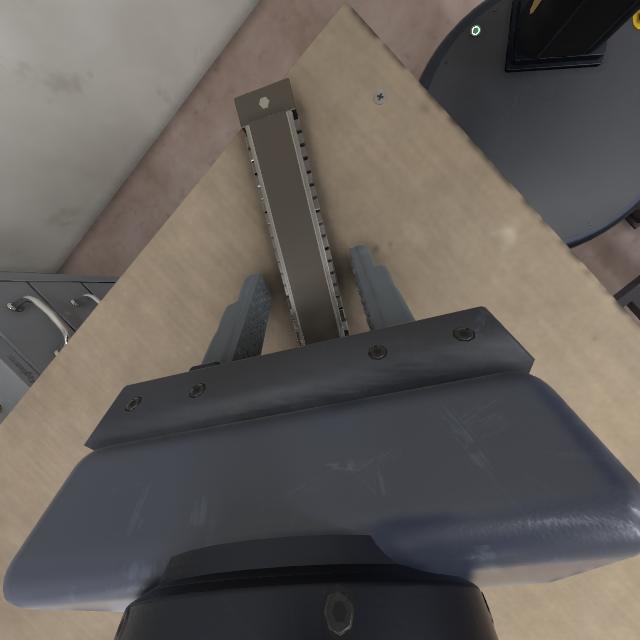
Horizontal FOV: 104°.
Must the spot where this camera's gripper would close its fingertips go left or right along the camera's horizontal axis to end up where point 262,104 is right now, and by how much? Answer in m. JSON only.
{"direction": "left", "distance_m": 0.024}

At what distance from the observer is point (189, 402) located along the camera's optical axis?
6.6 cm

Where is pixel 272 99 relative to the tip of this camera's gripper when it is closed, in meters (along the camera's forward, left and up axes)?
(-0.020, 0.018, 0.091)

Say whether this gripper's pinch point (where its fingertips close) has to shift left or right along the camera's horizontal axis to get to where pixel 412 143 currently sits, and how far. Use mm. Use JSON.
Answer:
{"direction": "right", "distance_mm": 61}

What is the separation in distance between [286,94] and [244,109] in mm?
24

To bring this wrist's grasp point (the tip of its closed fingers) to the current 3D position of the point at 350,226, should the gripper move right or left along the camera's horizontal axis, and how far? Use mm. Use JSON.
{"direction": "right", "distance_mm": 26}

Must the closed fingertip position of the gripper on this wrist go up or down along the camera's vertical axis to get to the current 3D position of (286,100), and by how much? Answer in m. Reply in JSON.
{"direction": "up", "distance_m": 0.089}

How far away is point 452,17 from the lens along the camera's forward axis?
0.750 meters

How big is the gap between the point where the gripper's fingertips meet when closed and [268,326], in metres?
0.045

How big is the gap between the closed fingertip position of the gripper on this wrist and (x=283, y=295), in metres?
0.023

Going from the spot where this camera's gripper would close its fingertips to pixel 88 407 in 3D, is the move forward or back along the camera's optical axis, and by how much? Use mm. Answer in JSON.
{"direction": "forward", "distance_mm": 40}

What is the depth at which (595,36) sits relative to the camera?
47.1cm

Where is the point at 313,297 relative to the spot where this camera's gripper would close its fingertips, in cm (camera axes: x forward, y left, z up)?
(-1.0, -0.4, -1.5)

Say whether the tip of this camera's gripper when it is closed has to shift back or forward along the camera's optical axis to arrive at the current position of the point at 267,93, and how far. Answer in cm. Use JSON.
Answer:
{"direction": "back", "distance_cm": 2.0}

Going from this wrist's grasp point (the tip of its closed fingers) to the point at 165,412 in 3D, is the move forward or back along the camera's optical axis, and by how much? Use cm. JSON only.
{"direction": "back", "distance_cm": 8.7}

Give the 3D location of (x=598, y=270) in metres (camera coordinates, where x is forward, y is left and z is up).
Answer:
(0.800, -0.901, 0.160)

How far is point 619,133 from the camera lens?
21.06 inches

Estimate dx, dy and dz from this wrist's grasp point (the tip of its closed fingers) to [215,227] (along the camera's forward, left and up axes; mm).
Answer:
(9, 61, 33)
